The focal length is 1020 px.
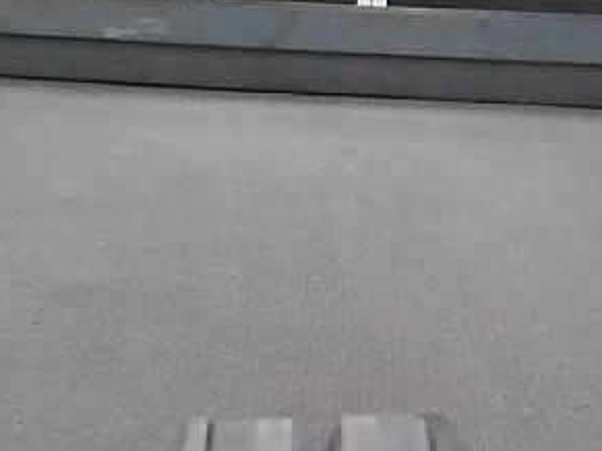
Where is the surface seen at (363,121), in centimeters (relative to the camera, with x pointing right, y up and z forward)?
(5.4, 9.1, 89.0)

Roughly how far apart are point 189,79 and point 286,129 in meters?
0.157

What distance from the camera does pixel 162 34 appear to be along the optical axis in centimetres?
95.9

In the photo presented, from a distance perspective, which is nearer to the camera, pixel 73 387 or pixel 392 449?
pixel 392 449

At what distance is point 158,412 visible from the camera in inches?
17.73

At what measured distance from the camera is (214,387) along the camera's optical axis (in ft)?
1.550

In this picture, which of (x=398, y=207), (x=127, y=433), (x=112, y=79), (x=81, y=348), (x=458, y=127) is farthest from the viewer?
(x=112, y=79)

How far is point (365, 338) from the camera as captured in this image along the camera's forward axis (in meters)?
0.522

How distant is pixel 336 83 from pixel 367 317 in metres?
0.458

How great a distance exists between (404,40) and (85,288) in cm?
48.4

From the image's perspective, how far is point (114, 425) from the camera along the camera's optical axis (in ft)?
1.445

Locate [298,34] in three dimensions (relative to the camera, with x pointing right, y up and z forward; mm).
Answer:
(-2, 179, 950)

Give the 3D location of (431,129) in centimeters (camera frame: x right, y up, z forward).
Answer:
(11.1, 8.2, 86.8)

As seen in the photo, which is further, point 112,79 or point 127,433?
point 112,79

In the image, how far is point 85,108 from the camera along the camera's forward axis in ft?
2.958

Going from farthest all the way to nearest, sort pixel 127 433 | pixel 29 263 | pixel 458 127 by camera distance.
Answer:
pixel 458 127, pixel 29 263, pixel 127 433

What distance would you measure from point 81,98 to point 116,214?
29.5 centimetres

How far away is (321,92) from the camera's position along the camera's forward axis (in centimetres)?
97.0

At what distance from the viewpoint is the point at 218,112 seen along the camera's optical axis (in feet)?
2.954

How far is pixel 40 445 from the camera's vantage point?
42.4 centimetres

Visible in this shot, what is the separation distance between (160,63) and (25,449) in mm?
600

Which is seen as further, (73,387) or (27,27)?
(27,27)

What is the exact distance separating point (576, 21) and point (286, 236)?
17.14 inches
